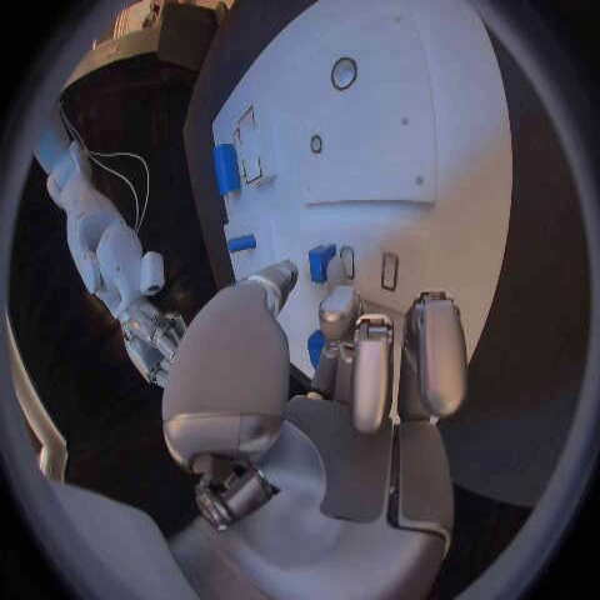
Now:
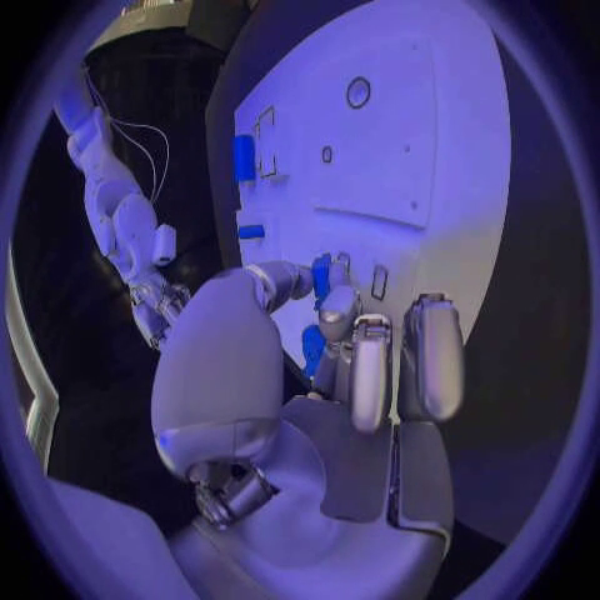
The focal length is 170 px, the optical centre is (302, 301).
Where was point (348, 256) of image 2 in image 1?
[350, 249]
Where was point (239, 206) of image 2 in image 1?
[226, 220]
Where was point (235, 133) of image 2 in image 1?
[215, 144]
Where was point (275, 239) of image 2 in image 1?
[268, 247]
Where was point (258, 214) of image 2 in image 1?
[247, 224]
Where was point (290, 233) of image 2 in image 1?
[283, 237]
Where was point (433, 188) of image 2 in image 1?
[436, 159]
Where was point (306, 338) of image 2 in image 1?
[313, 344]
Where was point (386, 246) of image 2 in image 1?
[392, 231]
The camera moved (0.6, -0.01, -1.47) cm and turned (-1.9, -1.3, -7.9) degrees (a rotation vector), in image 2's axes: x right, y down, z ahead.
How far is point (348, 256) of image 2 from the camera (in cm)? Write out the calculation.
In image 1: (350, 249)
Lens distortion: too large to triangulate
Depth by eye ~ 14.4 cm
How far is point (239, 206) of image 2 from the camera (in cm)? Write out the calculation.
In image 1: (226, 220)
Lens distortion: too large to triangulate
Depth by eye ~ 28.5 cm
